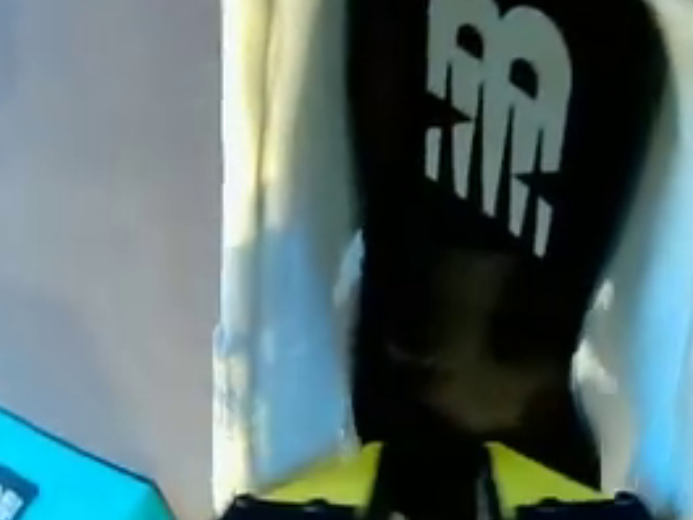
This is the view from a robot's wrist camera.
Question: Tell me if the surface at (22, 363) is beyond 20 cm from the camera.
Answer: Yes

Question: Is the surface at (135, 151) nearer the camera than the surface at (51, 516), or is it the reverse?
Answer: The surface at (135, 151)

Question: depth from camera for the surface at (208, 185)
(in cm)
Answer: 19.2 cm

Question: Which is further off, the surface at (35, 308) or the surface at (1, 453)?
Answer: The surface at (1, 453)

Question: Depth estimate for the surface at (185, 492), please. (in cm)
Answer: 32.8 cm

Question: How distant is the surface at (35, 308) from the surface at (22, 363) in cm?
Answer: 7.4 cm

